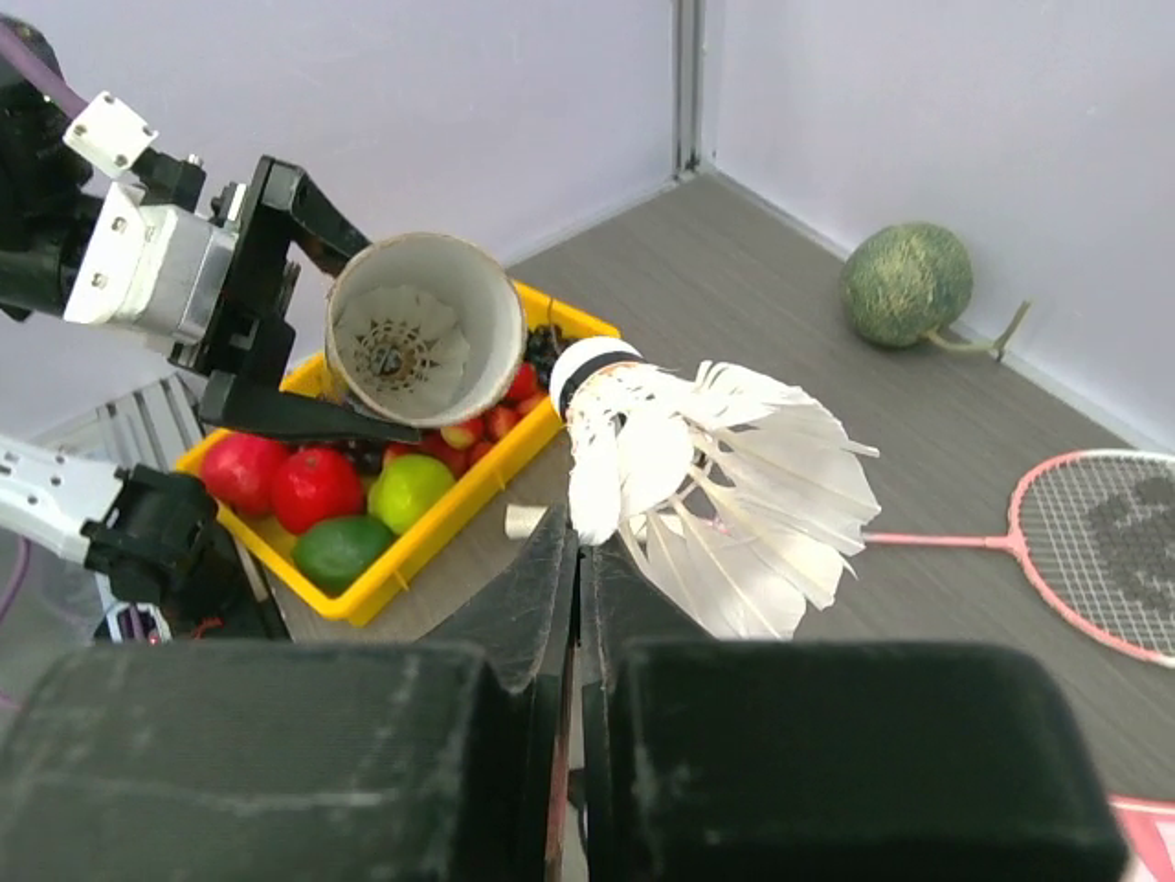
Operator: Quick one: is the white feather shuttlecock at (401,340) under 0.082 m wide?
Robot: Yes
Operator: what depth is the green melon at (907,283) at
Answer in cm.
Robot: 65.1
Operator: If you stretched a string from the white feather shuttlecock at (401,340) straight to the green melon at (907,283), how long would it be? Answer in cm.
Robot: 54.4
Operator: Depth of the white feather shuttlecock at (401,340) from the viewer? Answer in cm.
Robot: 25.3
